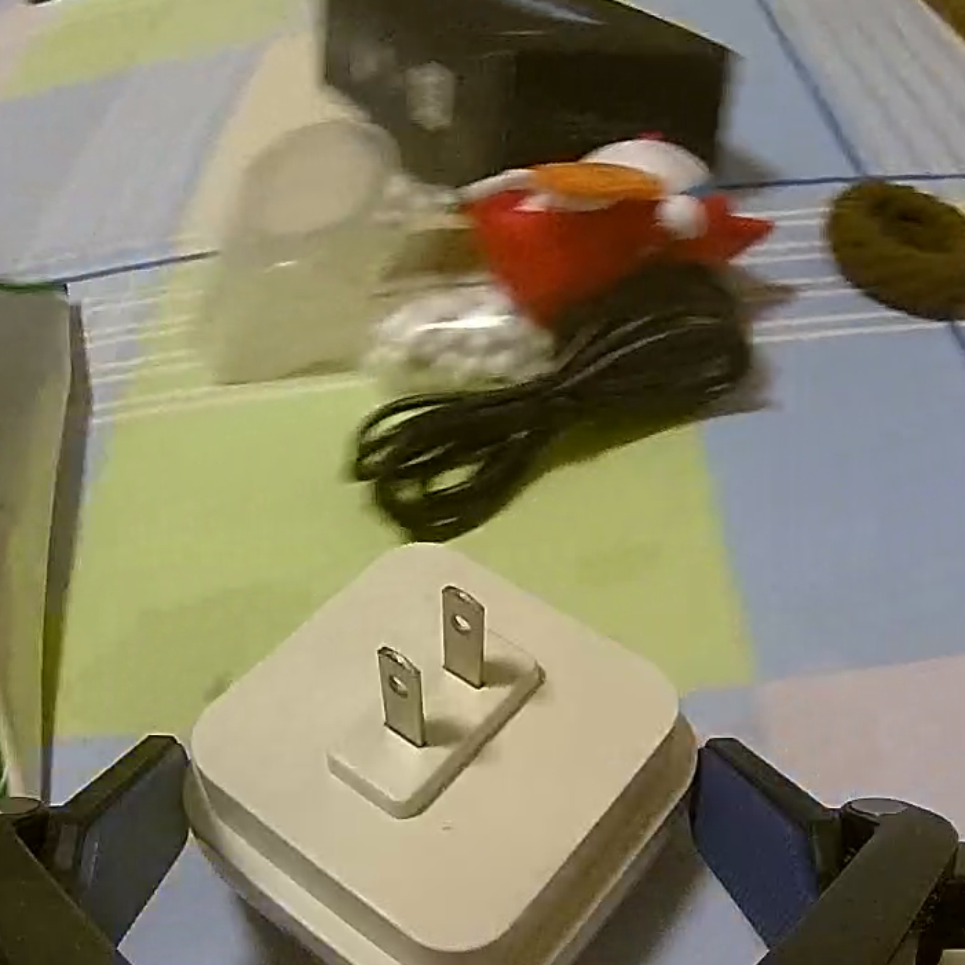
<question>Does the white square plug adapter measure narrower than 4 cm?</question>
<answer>Nope</answer>
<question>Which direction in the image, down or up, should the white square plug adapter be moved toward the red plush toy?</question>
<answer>Up</answer>
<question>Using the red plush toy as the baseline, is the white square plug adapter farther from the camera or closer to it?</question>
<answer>Closer</answer>
